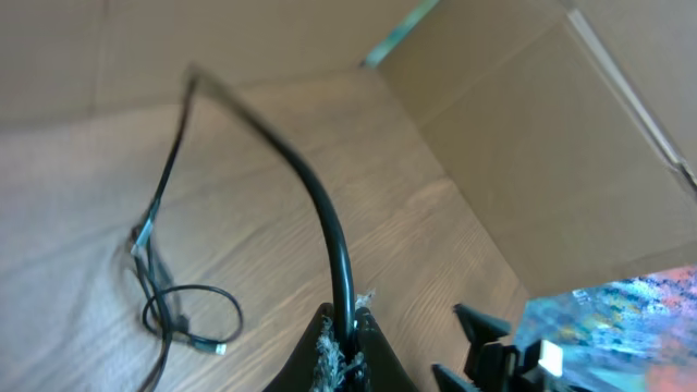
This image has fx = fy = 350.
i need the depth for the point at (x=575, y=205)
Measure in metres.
0.857m
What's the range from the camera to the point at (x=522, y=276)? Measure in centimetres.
100.2cm
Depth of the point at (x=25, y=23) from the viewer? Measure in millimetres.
337mm
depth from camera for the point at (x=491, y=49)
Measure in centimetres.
84.7cm
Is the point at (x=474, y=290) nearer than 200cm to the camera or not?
yep
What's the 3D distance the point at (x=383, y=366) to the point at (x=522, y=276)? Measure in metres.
1.074m
